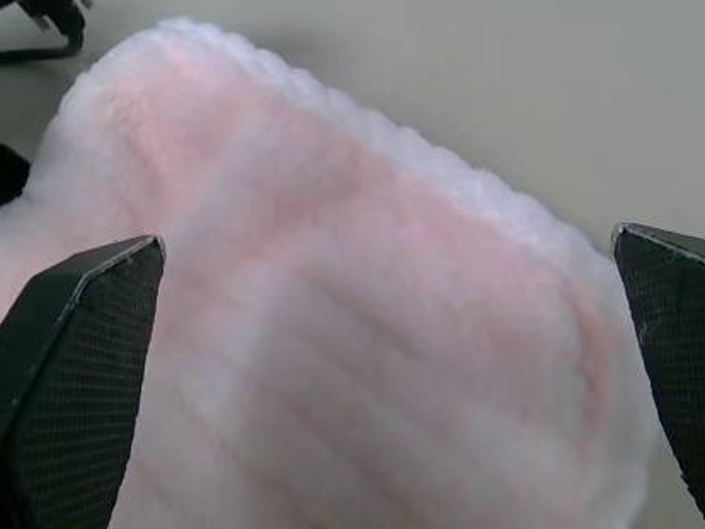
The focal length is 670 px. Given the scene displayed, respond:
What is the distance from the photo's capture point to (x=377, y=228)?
16.8cm

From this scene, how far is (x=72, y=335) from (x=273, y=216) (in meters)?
0.107

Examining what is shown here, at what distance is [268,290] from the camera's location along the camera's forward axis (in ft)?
0.541

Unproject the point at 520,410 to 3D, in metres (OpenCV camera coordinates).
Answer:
(0.034, 0.029, 0.140)

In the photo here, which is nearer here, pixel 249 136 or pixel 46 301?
pixel 46 301

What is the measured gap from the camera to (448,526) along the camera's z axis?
5.19 inches

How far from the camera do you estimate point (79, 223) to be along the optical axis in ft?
0.596

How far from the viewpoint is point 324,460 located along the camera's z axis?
0.141 metres

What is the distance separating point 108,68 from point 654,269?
0.545 ft

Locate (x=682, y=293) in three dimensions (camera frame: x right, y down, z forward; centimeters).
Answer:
(4.1, 0.3, 8.4)

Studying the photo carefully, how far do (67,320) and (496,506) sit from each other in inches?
3.71

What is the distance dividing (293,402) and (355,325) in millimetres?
22

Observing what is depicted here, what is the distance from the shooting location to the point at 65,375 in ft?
0.222

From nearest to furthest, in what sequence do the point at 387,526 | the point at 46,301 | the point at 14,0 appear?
the point at 46,301 → the point at 387,526 → the point at 14,0

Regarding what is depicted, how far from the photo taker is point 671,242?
0.090 m

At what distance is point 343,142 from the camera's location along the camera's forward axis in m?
0.177

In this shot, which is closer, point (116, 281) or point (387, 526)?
point (116, 281)

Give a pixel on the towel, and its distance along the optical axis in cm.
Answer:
(336,385), 14.8 cm
